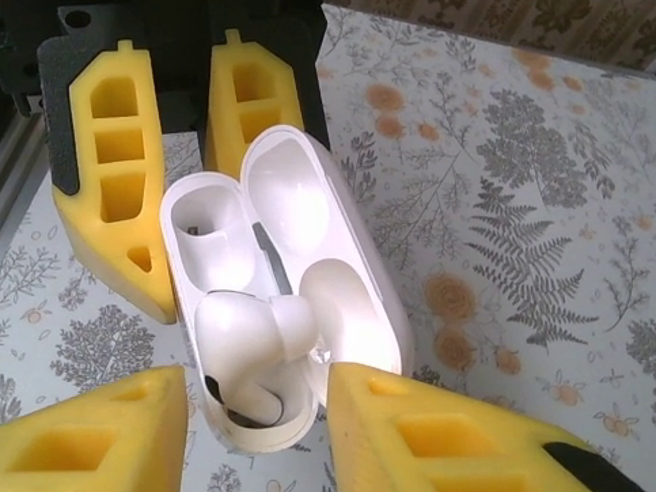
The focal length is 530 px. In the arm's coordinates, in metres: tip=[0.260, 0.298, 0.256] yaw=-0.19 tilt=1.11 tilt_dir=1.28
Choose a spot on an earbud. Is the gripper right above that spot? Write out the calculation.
Earbud: at (246, 333)
Going straight down, the gripper lands at: (257, 393)
Offset right in the image ≈ -0.003 m
Offset up in the image ≈ 0.007 m
Image right, in the arm's axes = (cos(yaw), sin(yaw)) = (cos(-0.19), sin(-0.19)) = (0.982, -0.189)
Image up, in the arm's axes = (-sin(yaw), cos(yaw)) = (0.189, 0.982)
Move = offset right · image right + offset up · image up = -0.003 · (0.982, -0.189) + 0.007 · (0.189, 0.982) = (-0.002, 0.007) m
Target = tip + move = (0.260, 0.298) + (-0.002, 0.007) = (0.258, 0.305) m
Length of the move = √((-0.002)² + 0.007²) = 0.007 m
Lined up (within 0.02 m)? 0.007 < 0.02, so yes
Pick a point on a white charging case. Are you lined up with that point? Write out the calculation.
White charging case: at (292, 190)
Going straight down, the gripper lands at: (257, 393)
Offset right in the image ≈ 0.007 m
Offset up in the image ≈ 0.040 m
Image right, in the arm's axes = (cos(yaw), sin(yaw)) = (cos(-0.19), sin(-0.19)) = (0.982, -0.189)
Image up, in the arm's axes = (-sin(yaw), cos(yaw)) = (0.189, 0.982)
Move = offset right · image right + offset up · image up = 0.007 · (0.982, -0.189) + 0.040 · (0.189, 0.982) = (0.014, 0.038) m
Target = tip + move = (0.260, 0.298) + (0.014, 0.038) = (0.274, 0.336) m
Length of the move = √(0.014² + 0.038²) = 0.040 m
Lined up (within 0.02 m)? 0.040 ≥ 0.02, so no
